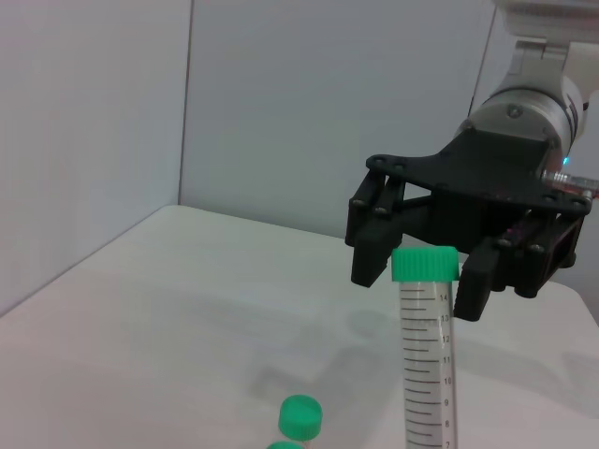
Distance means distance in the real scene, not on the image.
point-to-point distance the point at (x=176, y=24)–the point at (x=290, y=292) = 0.386 m
the point at (x=527, y=301) camera range = 0.717 m
distance the point at (x=242, y=113) to the point at (x=320, y=220) = 0.193 m
range to the point at (x=293, y=357) = 0.526 m
camera depth of the point at (x=176, y=24) = 0.752 m
the point at (x=290, y=292) observed depth = 0.647 m
